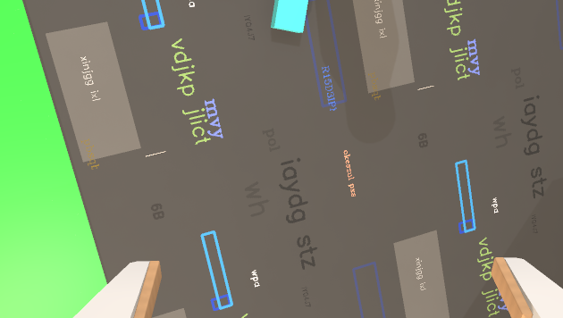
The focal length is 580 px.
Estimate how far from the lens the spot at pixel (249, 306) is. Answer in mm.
458 mm.
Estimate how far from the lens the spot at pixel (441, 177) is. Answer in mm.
479 mm.
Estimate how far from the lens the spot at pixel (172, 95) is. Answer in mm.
413 mm.
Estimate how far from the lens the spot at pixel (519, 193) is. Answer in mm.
502 mm.
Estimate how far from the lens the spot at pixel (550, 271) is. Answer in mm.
526 mm.
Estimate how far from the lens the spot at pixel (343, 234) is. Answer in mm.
467 mm.
